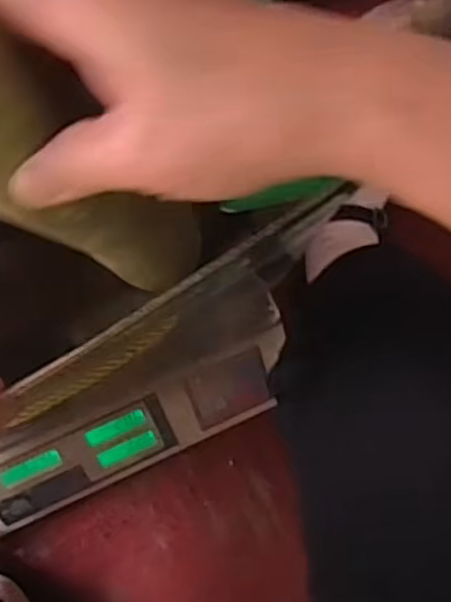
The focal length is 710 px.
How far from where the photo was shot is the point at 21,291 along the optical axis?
558mm

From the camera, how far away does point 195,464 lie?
69.3 centimetres

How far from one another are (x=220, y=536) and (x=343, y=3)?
0.59 metres

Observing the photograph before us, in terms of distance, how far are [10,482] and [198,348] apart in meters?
0.21

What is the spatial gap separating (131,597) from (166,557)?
0.05 m

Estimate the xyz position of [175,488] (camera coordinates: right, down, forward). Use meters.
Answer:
(-0.049, 0.187, 0.690)

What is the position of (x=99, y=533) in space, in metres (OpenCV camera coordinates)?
(-0.123, 0.228, 0.679)

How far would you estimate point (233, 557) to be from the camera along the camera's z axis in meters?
0.69

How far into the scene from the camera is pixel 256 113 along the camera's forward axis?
0.19m

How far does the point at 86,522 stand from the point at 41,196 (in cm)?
51.7

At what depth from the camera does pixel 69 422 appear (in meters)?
0.63

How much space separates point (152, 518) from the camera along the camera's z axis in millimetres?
685

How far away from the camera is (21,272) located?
1.826 feet

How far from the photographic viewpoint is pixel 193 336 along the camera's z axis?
0.60 metres

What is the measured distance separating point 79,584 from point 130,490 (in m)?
0.10

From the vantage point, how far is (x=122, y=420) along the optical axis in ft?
2.10

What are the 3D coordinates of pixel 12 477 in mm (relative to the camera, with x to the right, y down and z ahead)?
(-191, 160, 629)

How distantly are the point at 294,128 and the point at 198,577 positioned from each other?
1.952 ft
